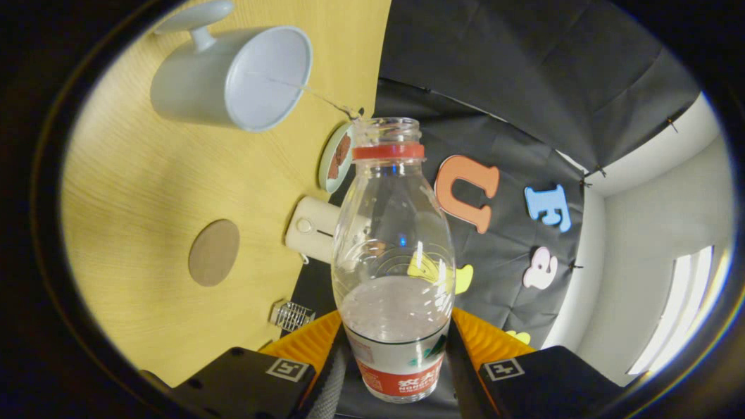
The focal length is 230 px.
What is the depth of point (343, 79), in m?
0.427
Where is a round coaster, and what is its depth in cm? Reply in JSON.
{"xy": [213, 251], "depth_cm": 22.8}
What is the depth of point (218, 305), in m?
0.247
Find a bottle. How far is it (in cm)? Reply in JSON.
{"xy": [392, 263], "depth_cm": 8.8}
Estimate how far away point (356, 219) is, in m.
0.092
